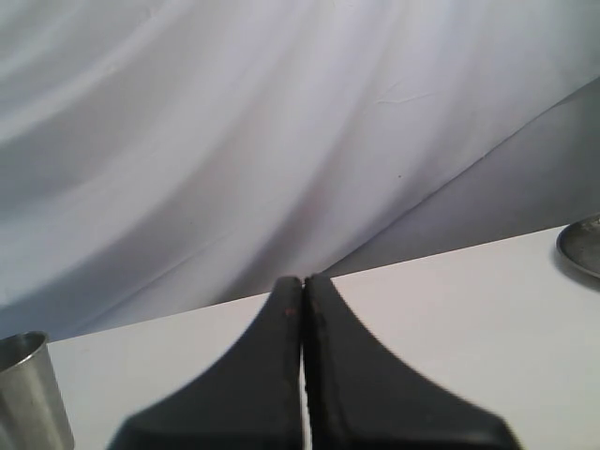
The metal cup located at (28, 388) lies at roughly 31.8 centimetres from the camera.
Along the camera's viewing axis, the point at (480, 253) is 51.8 centimetres out.
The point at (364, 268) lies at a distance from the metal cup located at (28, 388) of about 52.8 centimetres.
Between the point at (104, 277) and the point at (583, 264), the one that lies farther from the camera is the point at (104, 277).
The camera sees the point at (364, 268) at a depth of 75.7 centimetres.
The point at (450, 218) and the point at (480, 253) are 22.1 centimetres apart.
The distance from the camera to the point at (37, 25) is 60.1 centimetres.
